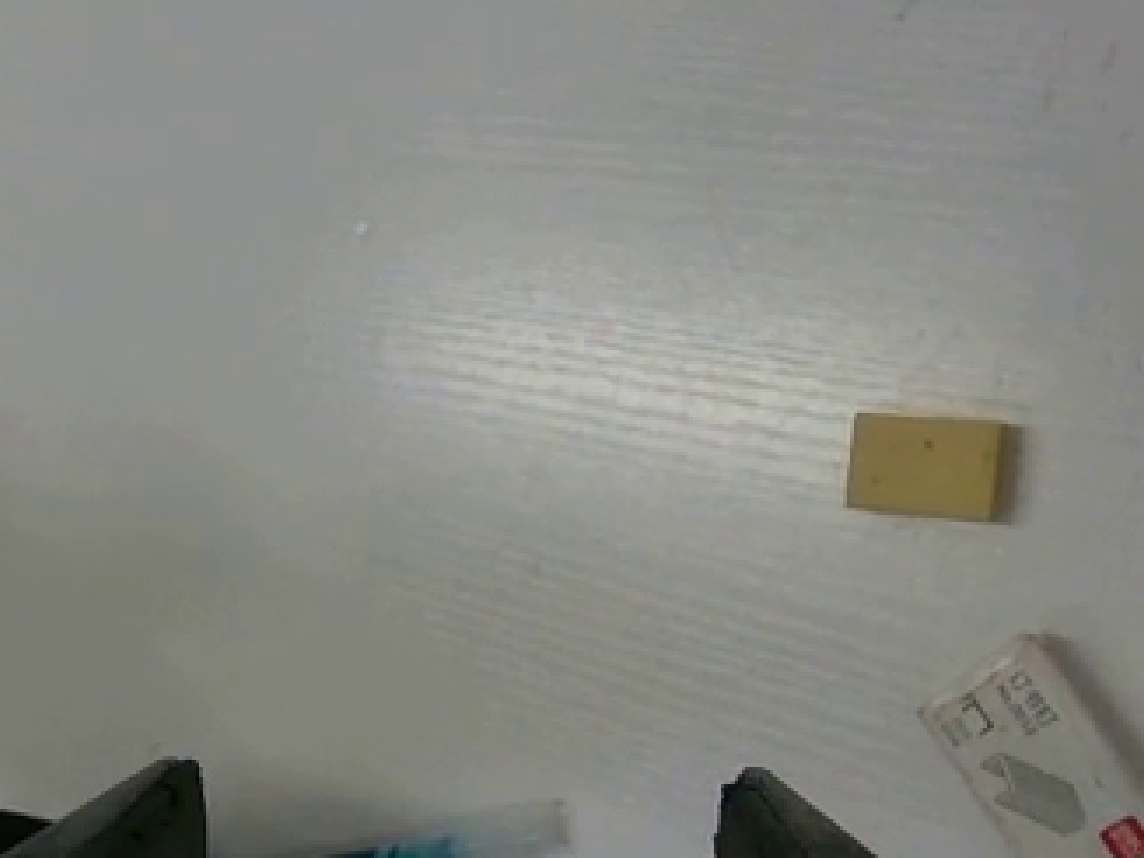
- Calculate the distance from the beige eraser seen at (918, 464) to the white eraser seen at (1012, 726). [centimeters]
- I'd say 6.1 cm.
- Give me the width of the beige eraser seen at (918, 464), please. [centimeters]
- Looks like 2.1 cm.
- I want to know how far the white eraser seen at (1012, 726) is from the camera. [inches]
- Around 11.6 in.
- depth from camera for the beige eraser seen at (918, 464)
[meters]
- I'd estimate 0.304 m.
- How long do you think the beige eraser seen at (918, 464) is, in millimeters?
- I make the beige eraser seen at (918, 464) about 32 mm.
